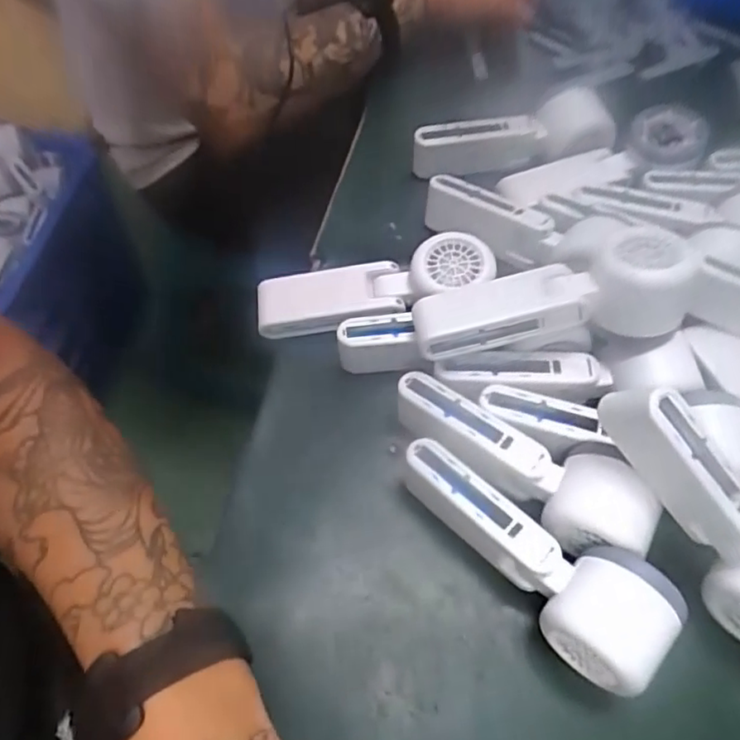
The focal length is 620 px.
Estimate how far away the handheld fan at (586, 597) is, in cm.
34.9
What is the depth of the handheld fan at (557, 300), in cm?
38.2
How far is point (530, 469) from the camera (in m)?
0.349
